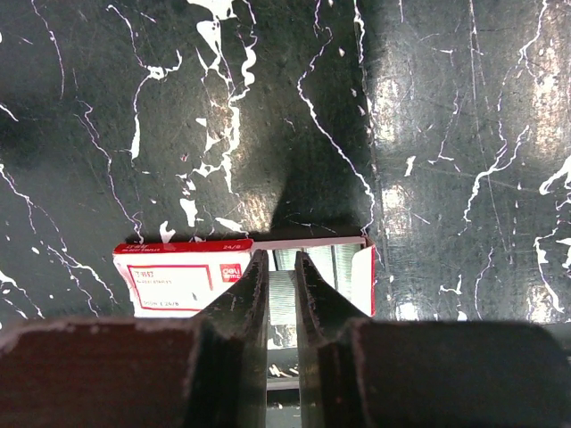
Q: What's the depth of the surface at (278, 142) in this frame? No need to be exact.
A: 0.15 metres
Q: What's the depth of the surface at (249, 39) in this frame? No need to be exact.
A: 0.13 metres
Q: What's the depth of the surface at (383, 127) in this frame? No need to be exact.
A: 0.14 metres
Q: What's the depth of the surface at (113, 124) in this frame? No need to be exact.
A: 0.15 metres
